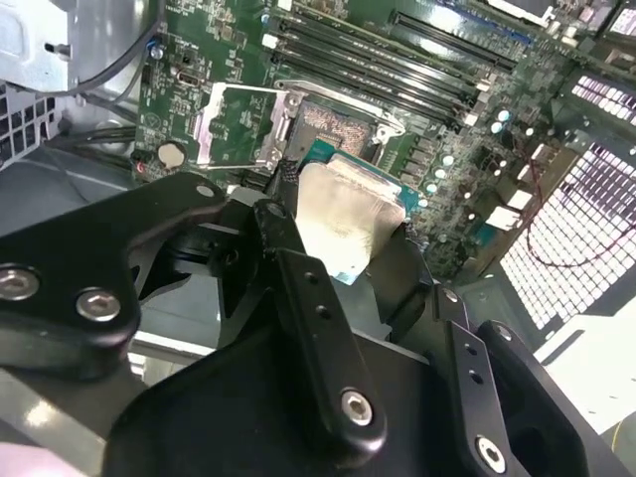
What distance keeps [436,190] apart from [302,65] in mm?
147

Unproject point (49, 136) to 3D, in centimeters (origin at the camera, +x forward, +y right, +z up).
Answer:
(30.3, -20.7, 7.8)

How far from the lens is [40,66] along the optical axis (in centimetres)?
20.0

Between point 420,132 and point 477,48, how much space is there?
0.07m

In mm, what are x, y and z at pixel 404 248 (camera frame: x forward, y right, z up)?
(140, 31, -4)

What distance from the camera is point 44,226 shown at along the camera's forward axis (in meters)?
0.07

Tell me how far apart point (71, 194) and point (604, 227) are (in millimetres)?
369

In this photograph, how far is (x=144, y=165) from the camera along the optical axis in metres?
0.32

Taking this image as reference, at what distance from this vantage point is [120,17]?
0.27 metres

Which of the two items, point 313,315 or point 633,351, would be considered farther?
point 633,351

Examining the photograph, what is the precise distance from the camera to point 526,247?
29.7 cm

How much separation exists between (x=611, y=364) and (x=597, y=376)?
0.043ft

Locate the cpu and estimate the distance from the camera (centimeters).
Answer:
[343, 224], 14.8 centimeters

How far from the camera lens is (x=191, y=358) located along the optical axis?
0.737ft

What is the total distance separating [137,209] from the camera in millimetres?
84

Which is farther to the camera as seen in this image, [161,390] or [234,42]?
[234,42]

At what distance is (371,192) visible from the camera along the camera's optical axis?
14.1 cm

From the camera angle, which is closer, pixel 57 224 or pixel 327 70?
pixel 57 224
